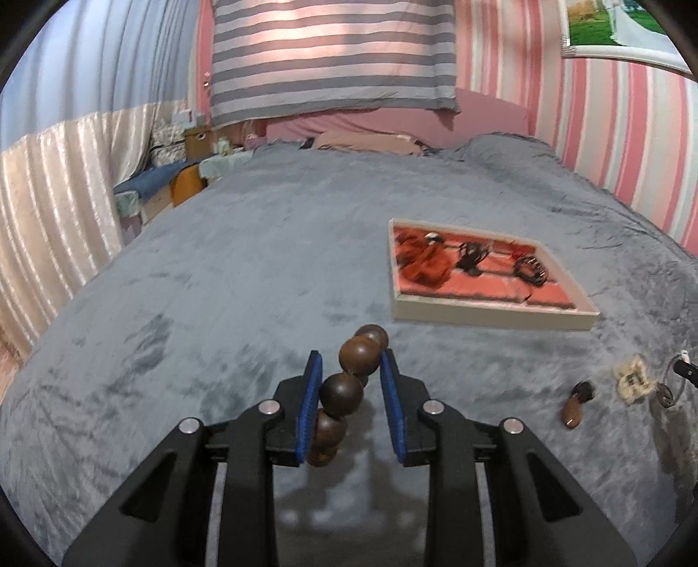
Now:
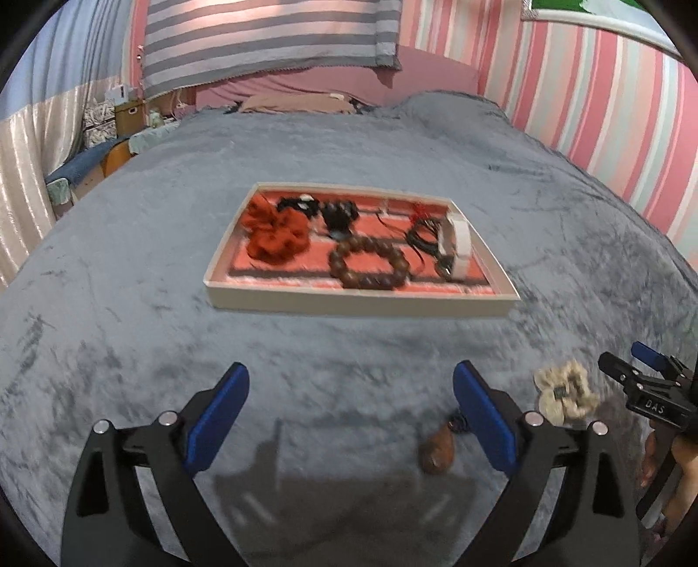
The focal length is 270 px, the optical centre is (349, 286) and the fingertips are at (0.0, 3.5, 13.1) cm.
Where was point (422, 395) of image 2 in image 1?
[555, 378]
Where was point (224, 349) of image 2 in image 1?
[418, 349]
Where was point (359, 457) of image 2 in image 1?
[530, 418]
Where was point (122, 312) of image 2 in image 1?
[289, 319]
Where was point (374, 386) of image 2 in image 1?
[527, 373]
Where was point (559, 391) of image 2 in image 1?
[630, 378]
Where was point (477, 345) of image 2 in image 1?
[576, 348]
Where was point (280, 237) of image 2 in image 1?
[440, 265]
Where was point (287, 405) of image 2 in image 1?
[479, 386]
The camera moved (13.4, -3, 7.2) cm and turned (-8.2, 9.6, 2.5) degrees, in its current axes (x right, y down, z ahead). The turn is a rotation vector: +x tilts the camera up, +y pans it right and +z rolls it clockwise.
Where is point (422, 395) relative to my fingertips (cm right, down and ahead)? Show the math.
Same point in image 1: (555, 378)
Lens distortion: too large to triangulate
Depth ≈ 20.3 cm
Right of the camera ≈ 6.0 cm
Down from the camera ≈ 8.9 cm
From the fingertips = (right, down, depth) - fingertips = (6.0, 8.9, 20.3) - (0.0, 3.5, 13.1) = (6.0, 5.4, 7.2) cm
Between the fingers? no
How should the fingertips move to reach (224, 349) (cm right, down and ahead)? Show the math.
Same point in image 1: (418, 349)
Lens distortion: too large to triangulate
Depth ≈ 21.2 cm
Right of the camera ≈ -10.8 cm
Down from the camera ≈ 5.5 cm
From the fingertips = (right, down, depth) - fingertips = (-10.8, 5.5, 21.2) - (0.0, 3.5, 13.1) = (-10.8, 2.0, 8.1) cm
Between the fingers? no
